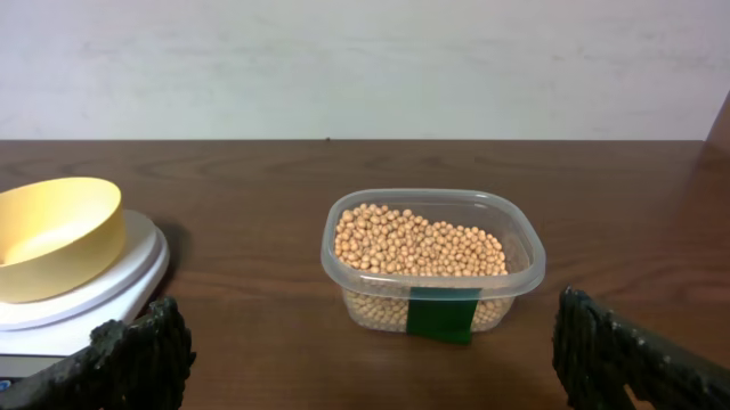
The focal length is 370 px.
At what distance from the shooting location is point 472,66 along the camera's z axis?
1.832 ft

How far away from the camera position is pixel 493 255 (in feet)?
1.00

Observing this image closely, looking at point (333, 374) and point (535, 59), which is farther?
point (535, 59)

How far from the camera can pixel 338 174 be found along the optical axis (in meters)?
0.52

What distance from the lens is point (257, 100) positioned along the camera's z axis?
58.1 centimetres

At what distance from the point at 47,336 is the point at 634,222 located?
22.08 inches

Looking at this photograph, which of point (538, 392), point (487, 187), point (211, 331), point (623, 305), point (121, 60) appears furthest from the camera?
point (121, 60)

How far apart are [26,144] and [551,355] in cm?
81.4

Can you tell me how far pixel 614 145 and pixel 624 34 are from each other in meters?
0.17

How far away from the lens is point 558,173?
0.52 metres

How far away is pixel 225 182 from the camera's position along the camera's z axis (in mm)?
498

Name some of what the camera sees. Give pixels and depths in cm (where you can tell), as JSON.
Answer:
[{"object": "beans", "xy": [416, 238], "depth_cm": 31.0}, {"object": "green label", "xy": [440, 316], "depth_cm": 26.3}, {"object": "scale", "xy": [108, 284], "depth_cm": 28.6}, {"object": "bowl", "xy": [51, 232], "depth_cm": 32.5}, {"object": "clear tub", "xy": [434, 256]}]

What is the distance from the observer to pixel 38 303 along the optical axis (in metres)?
0.26

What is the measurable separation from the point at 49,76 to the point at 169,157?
0.721 feet

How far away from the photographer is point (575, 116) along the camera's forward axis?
60.0cm

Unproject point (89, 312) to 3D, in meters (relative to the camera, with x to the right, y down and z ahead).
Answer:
(-0.206, 0.083, 0.277)

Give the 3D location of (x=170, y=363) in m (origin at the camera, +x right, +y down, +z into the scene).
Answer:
(-0.046, 0.039, 0.089)

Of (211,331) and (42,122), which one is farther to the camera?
(42,122)
